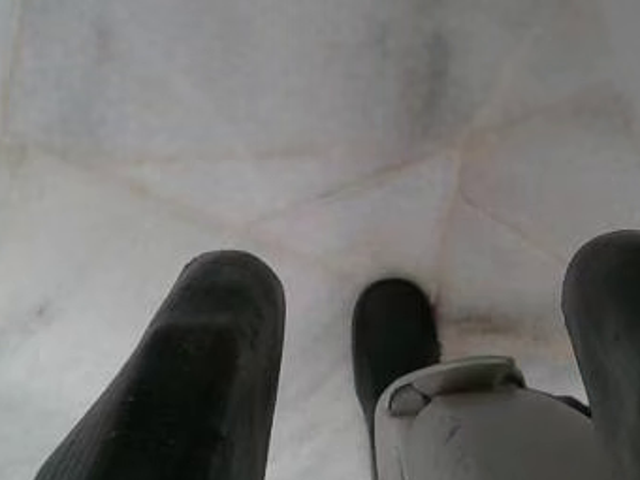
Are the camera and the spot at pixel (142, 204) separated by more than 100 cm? No.
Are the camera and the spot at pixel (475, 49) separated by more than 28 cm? Yes.
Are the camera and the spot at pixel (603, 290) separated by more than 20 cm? No.
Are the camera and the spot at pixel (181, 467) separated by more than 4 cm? Yes.
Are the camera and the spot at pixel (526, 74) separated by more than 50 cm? Yes.
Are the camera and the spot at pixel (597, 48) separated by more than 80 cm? No.
